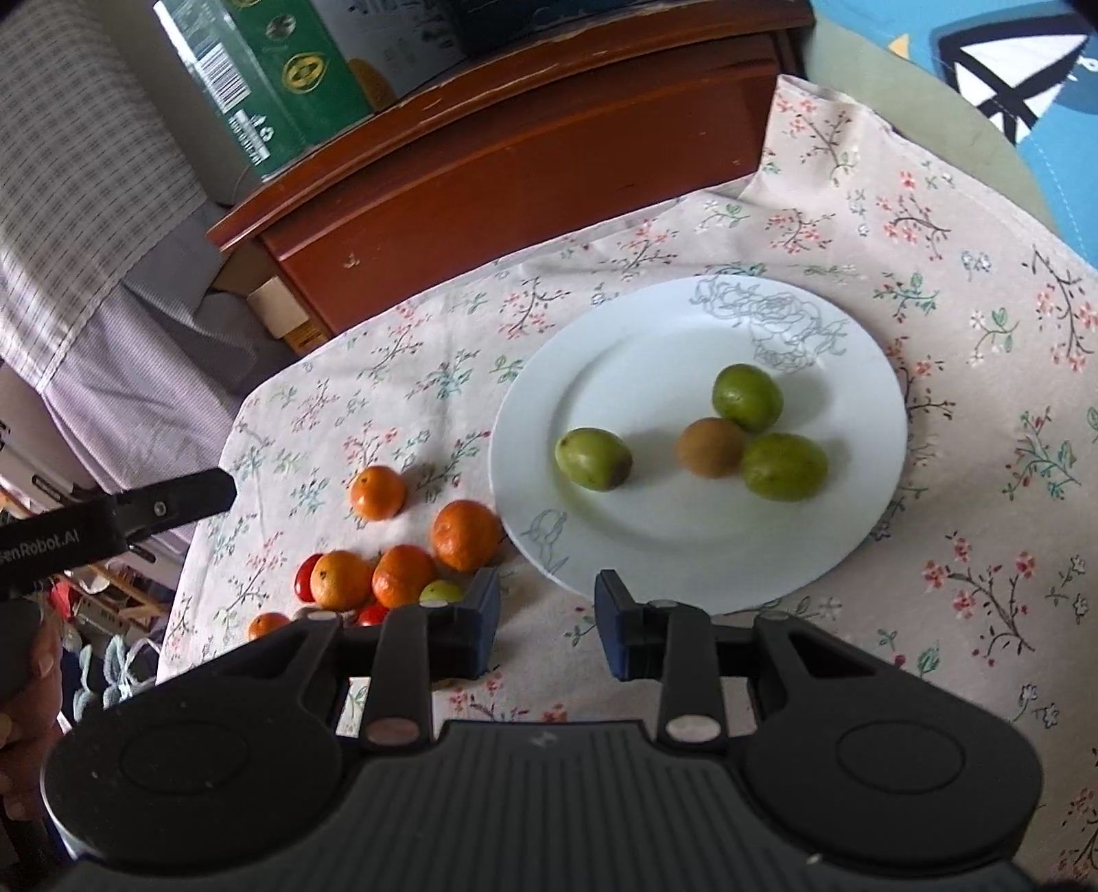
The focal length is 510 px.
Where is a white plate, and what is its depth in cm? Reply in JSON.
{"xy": [635, 366], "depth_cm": 27.6}
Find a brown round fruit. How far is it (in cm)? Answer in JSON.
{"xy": [711, 447], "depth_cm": 20.4}
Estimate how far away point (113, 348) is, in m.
0.445
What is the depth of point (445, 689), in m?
0.208
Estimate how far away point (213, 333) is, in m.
0.510
